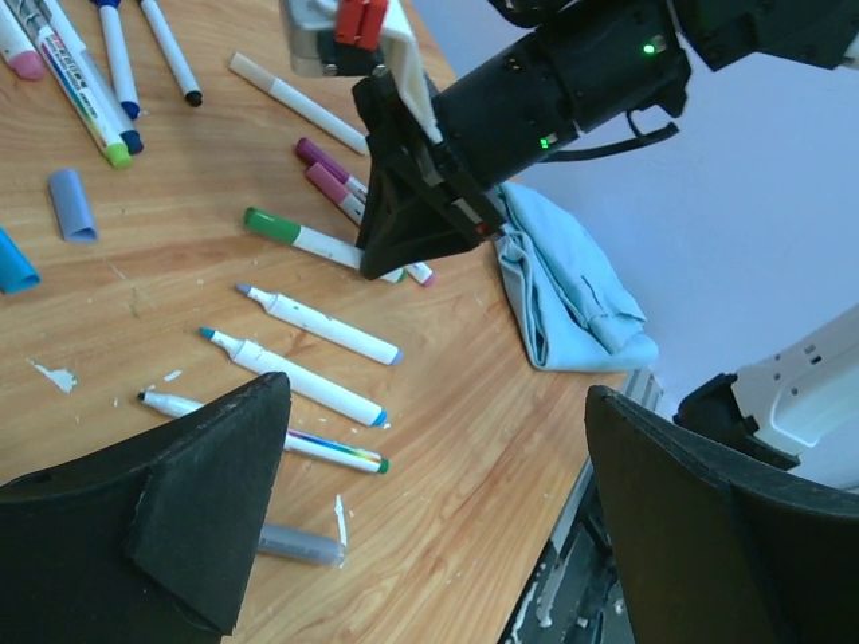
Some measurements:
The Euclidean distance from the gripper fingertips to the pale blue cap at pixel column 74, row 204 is 18 centimetres.
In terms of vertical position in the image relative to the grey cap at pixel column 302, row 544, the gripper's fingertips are further up.
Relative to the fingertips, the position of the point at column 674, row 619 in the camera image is lower.
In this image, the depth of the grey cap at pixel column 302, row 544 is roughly 23 centimetres.
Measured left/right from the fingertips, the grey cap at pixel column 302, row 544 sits 6 centimetres left.
